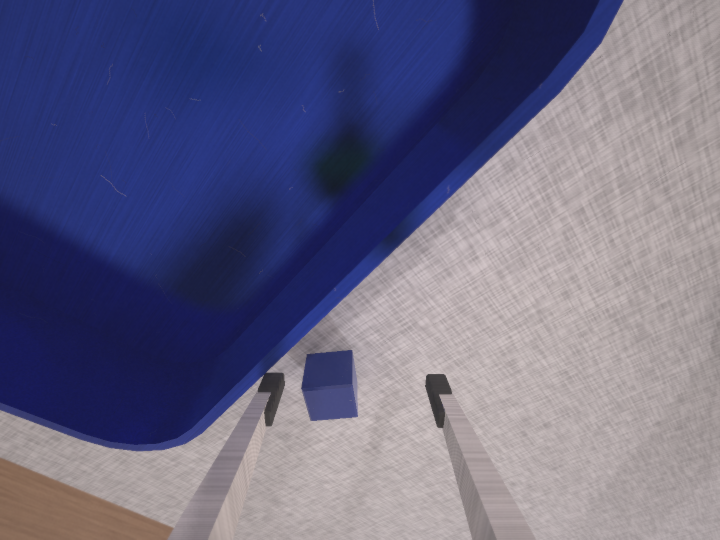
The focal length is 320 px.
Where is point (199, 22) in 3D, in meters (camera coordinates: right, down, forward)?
(-0.055, -0.085, 0.111)

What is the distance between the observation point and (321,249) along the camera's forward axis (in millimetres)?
153

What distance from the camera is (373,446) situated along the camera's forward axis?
0.242 metres

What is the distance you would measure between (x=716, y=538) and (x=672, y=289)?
0.375 m

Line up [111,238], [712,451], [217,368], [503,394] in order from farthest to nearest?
[712,451], [503,394], [217,368], [111,238]

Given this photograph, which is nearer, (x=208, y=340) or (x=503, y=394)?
(x=208, y=340)

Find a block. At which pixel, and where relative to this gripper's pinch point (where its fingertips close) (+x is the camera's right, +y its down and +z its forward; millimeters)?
[330,385], offset (-13, 12, 26)

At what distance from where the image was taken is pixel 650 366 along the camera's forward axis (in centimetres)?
20.5

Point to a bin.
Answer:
(232, 180)

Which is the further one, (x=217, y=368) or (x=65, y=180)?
(x=217, y=368)

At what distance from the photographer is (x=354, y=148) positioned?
13.2cm

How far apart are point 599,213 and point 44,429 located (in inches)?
14.37

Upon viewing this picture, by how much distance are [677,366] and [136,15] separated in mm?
329

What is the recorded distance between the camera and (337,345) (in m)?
0.190

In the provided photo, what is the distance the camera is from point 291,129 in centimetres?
12.8

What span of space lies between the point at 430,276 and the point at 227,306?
4.25 inches

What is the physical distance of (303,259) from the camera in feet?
0.517

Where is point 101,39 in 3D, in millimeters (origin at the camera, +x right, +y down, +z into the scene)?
(-90, -80, 112)

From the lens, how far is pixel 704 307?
18.2 centimetres
